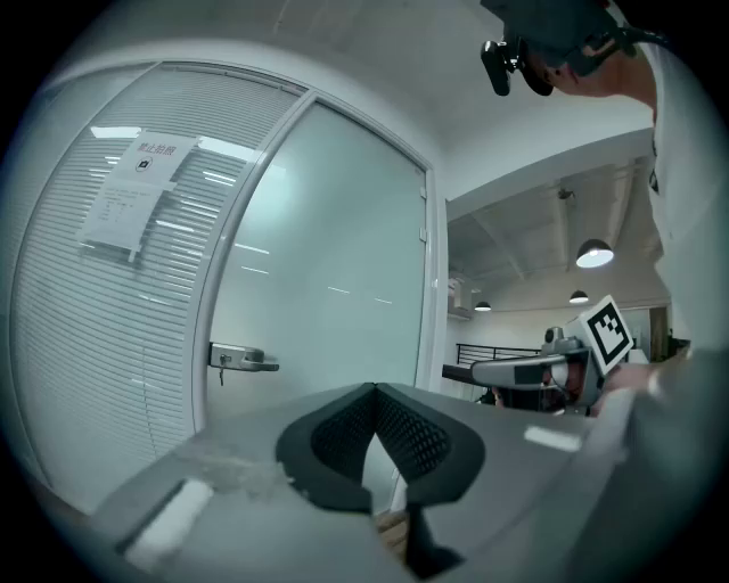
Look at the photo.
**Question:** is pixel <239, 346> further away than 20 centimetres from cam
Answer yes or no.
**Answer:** Yes

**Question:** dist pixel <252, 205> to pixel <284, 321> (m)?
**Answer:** About 0.425 metres

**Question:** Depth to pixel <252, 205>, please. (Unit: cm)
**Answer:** About 49.8 centimetres

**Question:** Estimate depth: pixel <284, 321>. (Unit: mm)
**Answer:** About 542 millimetres

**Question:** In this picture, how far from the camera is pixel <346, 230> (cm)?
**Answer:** About 70.6 centimetres

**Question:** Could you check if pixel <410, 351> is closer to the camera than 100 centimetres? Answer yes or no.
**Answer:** Yes

